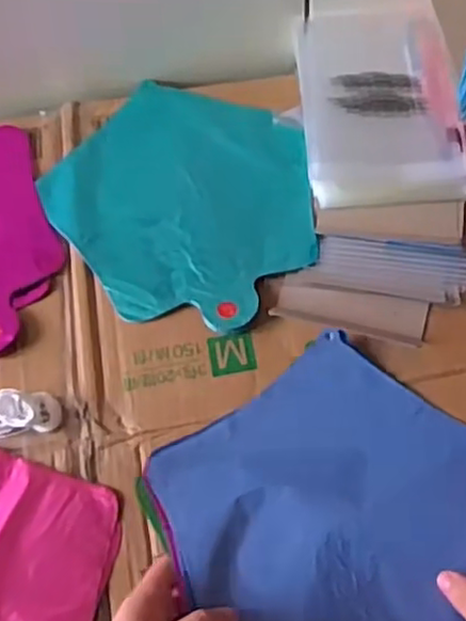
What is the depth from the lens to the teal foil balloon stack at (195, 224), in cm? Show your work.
Edge pixels: (41, 205), (313, 205)
True size across the line of sight ≈ 22.3 cm
Apparent size = 313 − 41 = 272 px
Focal length ≈ 700 px
Depth = focal length × true size ÷ apparent size = 700 × 22.3 ÷ 272 = 57.4 cm
